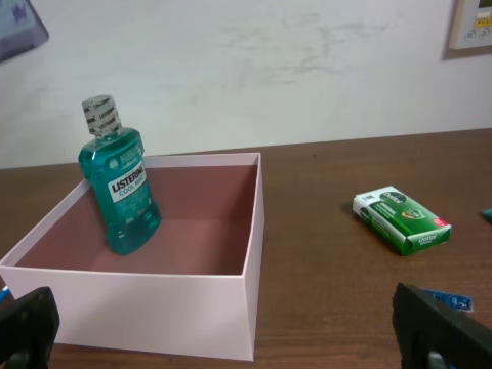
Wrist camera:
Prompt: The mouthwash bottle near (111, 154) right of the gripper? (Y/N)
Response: N.

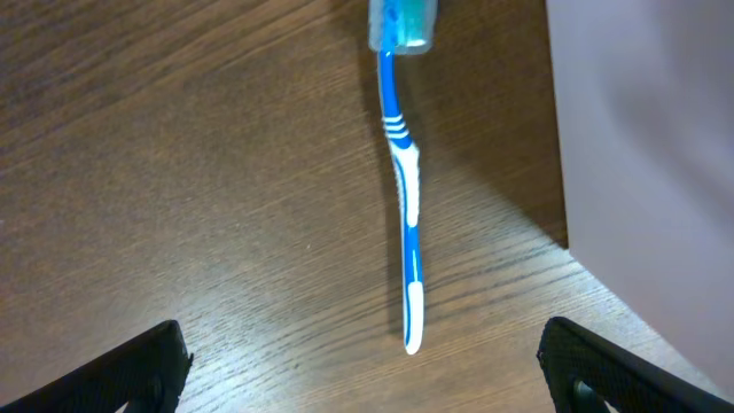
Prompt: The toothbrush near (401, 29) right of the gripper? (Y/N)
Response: Y.

